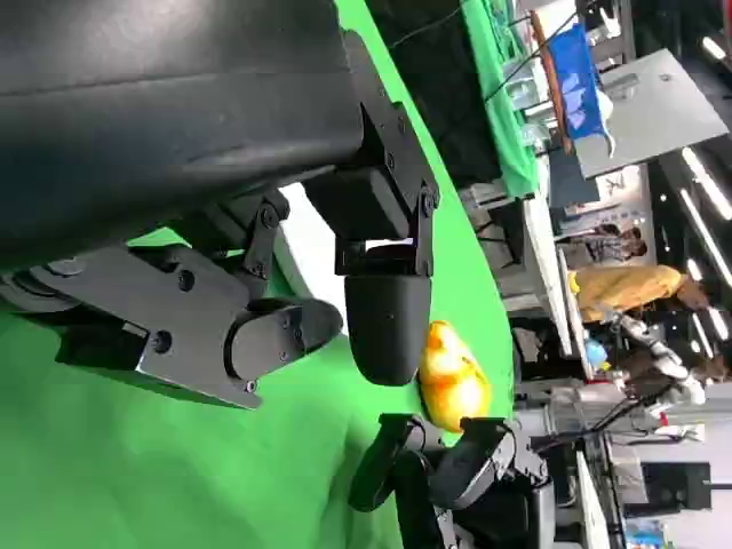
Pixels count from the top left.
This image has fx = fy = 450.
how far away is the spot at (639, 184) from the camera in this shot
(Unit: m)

About 4.73 m.

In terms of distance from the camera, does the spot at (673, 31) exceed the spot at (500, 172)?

Yes.

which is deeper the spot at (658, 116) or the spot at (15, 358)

The spot at (658, 116).

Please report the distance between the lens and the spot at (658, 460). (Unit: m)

About 2.50 m.

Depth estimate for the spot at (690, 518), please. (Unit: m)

About 2.43 m.

